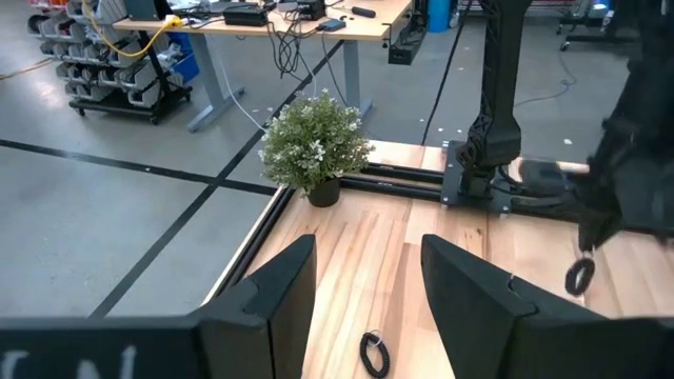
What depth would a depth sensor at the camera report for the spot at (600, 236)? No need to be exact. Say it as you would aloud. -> Three hundred seventy-two millimetres.
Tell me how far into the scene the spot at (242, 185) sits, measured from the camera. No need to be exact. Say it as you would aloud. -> Two thousand one hundred twenty-nine millimetres.
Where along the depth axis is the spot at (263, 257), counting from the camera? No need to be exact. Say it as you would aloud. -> Six hundred thirteen millimetres.
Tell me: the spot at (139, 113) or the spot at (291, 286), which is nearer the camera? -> The spot at (291, 286).
